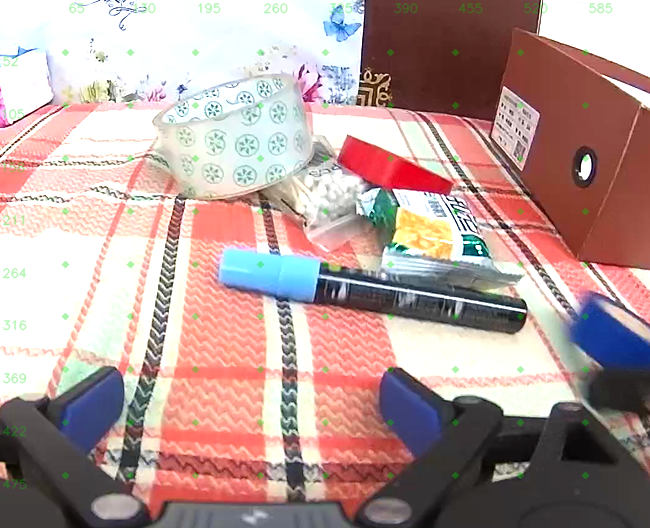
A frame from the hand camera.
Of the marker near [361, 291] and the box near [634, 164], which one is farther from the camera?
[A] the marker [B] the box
[B] the box
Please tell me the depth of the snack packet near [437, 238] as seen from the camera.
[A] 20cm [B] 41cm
[A] 20cm
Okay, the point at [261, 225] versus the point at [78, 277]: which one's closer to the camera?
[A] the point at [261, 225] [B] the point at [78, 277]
[B] the point at [78, 277]
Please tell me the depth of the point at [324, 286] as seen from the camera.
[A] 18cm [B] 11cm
[A] 18cm
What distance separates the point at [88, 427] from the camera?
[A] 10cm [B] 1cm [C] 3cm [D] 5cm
[A] 10cm
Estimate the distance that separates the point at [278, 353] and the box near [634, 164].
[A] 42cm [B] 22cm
[B] 22cm
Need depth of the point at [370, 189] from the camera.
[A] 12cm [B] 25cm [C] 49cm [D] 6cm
[B] 25cm
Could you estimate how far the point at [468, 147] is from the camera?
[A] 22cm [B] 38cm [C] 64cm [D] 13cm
[B] 38cm
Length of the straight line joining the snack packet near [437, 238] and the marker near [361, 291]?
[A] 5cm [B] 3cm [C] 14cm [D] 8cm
[A] 5cm
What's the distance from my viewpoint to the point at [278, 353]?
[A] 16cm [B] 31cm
[A] 16cm
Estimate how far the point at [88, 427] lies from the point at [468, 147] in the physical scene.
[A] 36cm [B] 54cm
[A] 36cm
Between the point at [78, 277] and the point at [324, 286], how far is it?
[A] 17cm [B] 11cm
[B] 11cm
